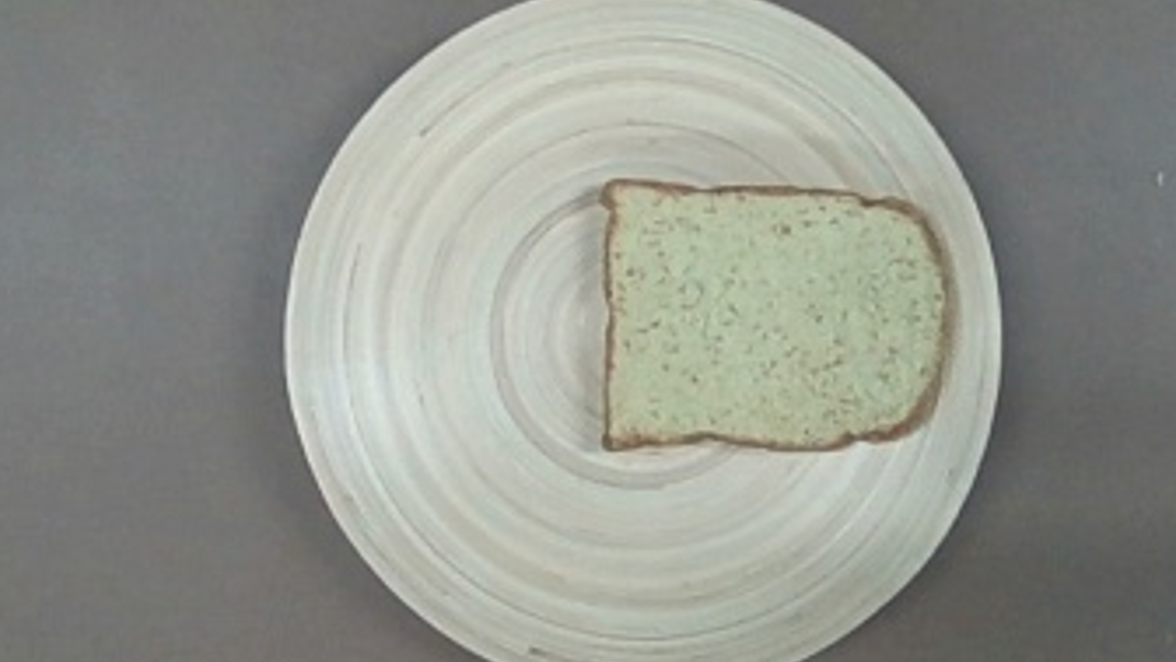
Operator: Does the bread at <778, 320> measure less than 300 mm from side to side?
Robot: yes
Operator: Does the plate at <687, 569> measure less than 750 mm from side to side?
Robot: yes
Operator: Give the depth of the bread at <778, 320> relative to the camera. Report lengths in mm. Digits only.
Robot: 573
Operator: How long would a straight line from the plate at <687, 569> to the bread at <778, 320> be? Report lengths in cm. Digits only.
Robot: 11.7
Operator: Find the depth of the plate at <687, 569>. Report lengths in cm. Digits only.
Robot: 59.6
